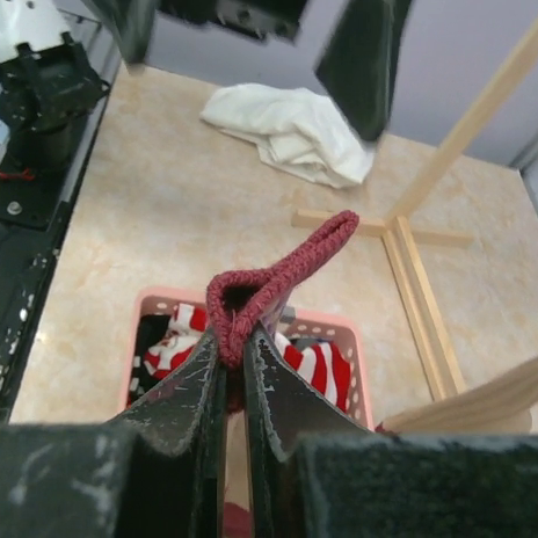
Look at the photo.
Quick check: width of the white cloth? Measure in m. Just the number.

0.122

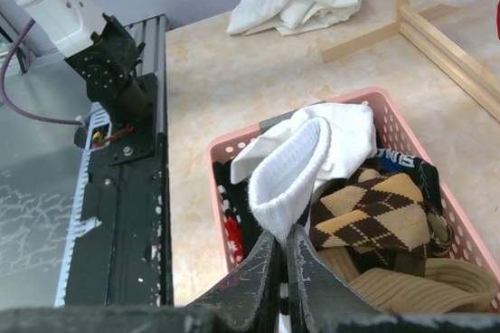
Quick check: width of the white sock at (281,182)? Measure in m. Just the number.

0.021

